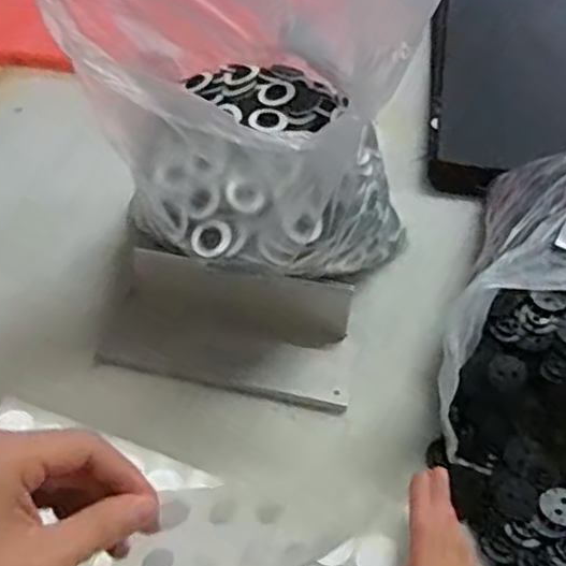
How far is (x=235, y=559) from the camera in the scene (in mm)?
369

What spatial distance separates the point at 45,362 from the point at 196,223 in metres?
0.177

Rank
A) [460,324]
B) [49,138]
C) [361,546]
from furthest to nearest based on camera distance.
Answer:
[49,138], [460,324], [361,546]

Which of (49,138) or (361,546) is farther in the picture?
(49,138)

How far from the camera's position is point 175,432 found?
51.6 cm

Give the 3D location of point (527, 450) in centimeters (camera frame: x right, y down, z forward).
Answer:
(16.4, 11.3, 46.9)

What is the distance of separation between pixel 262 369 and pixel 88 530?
250 mm

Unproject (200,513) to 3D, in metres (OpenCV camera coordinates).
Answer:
(-0.042, 0.117, 0.350)

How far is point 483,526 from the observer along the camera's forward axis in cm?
45.6

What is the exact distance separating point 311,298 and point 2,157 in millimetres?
390

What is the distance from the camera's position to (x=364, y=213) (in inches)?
19.97

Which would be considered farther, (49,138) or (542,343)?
(49,138)

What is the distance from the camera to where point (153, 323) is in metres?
0.561

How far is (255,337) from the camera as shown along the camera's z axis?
1.810ft

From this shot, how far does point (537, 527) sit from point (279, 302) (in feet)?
0.794

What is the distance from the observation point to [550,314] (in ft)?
1.628

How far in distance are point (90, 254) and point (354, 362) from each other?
0.848ft

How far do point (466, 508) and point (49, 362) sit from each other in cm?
32.7

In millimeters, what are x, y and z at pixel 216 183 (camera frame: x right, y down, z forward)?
(-46, -68, 482)

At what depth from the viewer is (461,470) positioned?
0.474 m

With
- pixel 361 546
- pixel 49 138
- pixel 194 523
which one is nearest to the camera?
pixel 194 523

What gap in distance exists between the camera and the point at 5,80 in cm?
83.7

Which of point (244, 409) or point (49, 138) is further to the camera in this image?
point (49, 138)
